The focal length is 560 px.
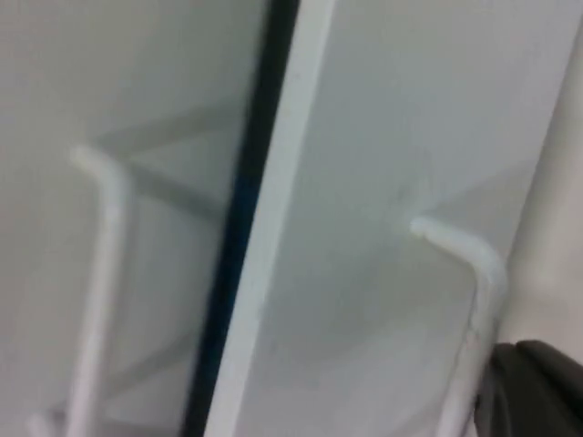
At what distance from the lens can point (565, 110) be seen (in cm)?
15.0

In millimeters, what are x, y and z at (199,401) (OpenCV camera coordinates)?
(-27, 50, 161)

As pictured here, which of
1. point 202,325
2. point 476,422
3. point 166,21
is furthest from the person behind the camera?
point 202,325

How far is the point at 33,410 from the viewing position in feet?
0.429

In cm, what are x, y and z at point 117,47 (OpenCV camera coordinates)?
(-3.9, -4.0, 12.5)

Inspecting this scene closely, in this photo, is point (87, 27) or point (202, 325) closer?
point (87, 27)

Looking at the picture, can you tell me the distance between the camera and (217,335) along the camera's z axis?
0.525 feet

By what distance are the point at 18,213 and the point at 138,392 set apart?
5.6 centimetres

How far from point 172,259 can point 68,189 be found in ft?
0.103

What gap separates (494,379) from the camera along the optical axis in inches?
4.66

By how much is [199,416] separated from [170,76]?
0.312 ft

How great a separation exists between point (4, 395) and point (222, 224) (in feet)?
0.214

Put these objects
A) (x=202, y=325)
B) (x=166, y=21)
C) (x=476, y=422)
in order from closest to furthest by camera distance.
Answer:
1. (x=476, y=422)
2. (x=166, y=21)
3. (x=202, y=325)

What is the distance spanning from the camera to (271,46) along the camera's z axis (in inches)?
5.92

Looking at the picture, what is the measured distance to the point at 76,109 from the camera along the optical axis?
123 millimetres

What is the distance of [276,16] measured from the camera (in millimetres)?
149

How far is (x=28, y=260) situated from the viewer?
124 millimetres

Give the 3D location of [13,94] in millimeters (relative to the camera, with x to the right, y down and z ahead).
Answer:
(-58, -28, 115)

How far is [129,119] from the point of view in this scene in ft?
0.426

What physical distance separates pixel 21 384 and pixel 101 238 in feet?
0.123

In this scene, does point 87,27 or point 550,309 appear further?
point 550,309

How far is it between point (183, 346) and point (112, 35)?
3.17 inches
